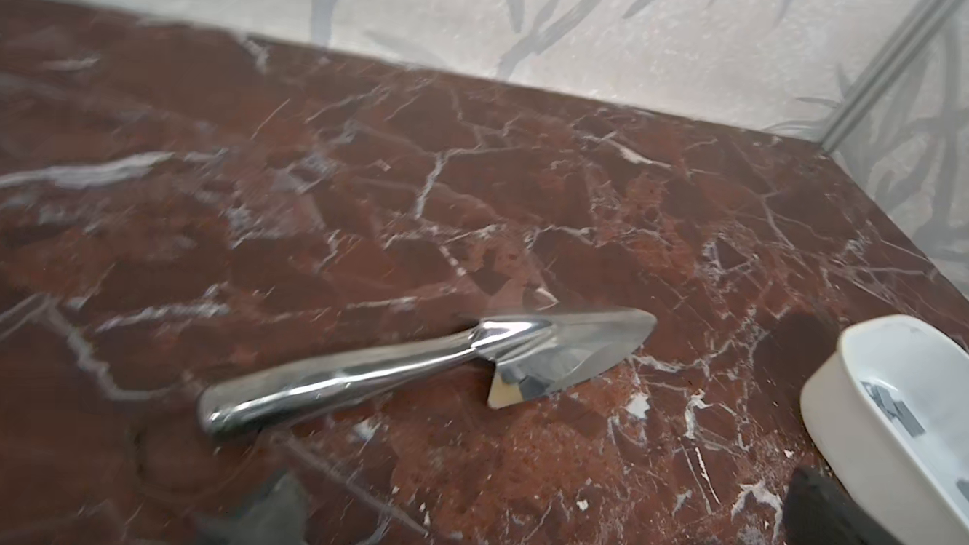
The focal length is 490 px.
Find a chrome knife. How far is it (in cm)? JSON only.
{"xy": [428, 370], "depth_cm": 26.7}
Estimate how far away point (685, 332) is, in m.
0.395
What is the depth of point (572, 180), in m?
0.482
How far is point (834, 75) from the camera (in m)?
0.787
